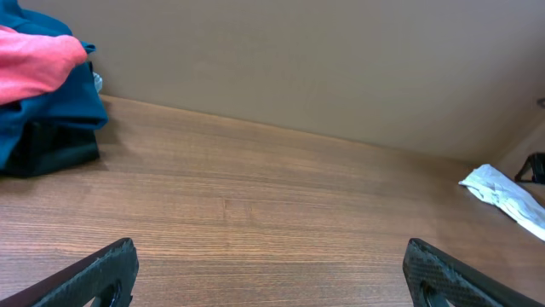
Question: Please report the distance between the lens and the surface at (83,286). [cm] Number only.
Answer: 6.9

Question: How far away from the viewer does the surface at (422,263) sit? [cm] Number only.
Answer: 8.4

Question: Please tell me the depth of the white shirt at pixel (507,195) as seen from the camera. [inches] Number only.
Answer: 27.1

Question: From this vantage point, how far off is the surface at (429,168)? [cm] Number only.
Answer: 72.0

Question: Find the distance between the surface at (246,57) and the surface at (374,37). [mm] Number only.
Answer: 270

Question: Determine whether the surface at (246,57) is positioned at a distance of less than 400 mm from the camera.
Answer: nope

